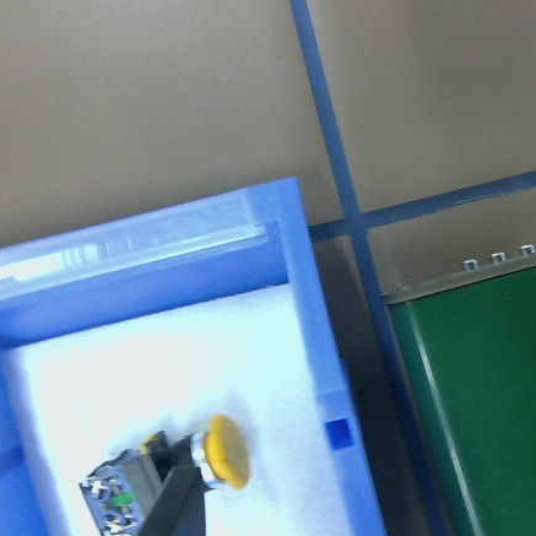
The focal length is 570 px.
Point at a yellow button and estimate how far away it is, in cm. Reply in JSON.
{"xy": [225, 443], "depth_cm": 28.3}
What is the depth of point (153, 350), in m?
0.312
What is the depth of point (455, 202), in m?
0.338
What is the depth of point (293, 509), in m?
0.310
